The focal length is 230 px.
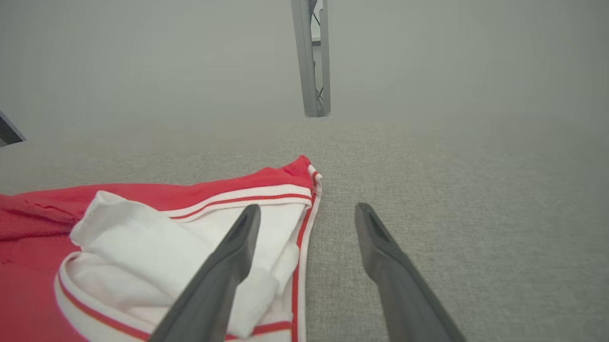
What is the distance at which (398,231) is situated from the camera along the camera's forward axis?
6.34 inches

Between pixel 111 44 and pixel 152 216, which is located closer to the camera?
pixel 152 216

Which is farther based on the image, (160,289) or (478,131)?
(478,131)

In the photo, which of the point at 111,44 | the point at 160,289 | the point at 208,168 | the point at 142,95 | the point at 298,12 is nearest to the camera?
the point at 160,289

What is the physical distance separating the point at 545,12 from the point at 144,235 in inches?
29.47

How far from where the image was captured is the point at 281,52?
0.540m

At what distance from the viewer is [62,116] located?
70.1cm

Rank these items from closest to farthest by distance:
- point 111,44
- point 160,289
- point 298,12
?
point 160,289, point 298,12, point 111,44

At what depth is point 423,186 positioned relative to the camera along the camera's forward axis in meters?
0.195

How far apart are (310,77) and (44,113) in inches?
32.91

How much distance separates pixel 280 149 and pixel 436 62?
475 millimetres

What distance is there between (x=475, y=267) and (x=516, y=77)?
2.014ft

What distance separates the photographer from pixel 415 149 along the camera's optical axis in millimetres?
242

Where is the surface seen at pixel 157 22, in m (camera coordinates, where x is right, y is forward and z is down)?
(-0.336, 0.521, -0.386)

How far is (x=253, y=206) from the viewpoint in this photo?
0.104 metres

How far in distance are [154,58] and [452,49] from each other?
698 millimetres

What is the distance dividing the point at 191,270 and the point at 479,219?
0.190 metres

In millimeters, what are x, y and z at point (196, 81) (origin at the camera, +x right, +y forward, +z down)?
(-278, 602, -282)

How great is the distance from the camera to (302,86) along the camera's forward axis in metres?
0.591

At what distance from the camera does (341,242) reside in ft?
0.521

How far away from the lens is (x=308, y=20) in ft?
1.648

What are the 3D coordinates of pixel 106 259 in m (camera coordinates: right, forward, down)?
(-0.115, 0.134, 0.040)
